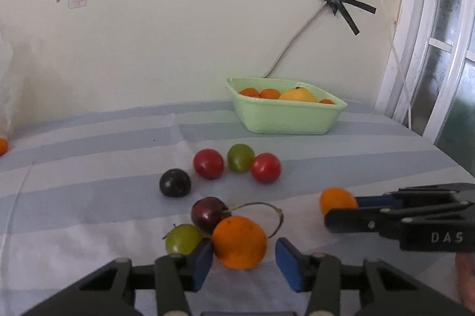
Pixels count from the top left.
- Ranked by vertical place in the image, with rank 1 nearest the top edge, which of the red tomato located at (x=265, y=169) or the orange fruit located at (x=239, y=240) has the lower-numbered rank?
- The red tomato
- Suppose you list the objects from nearest to farthest relative to the camera. Is the green tomato located at (x=241, y=155) listed later than the orange fruit located at (x=239, y=240)?
- Yes
